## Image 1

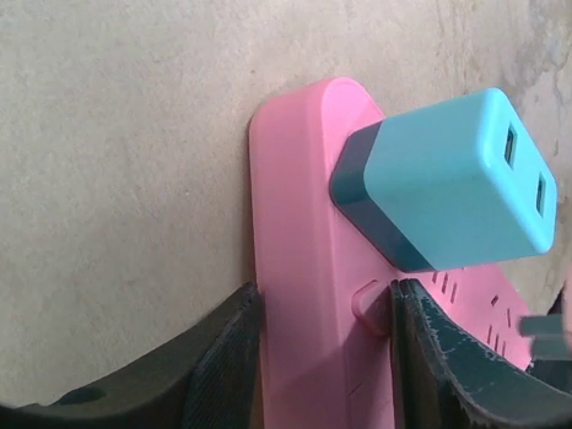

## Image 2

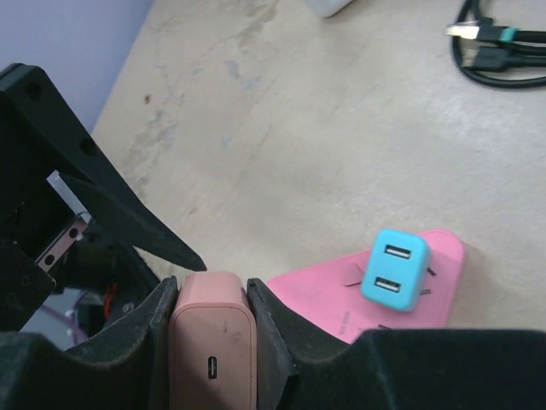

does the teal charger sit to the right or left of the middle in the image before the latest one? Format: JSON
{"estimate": "right"}

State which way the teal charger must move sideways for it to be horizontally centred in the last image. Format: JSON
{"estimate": "left"}

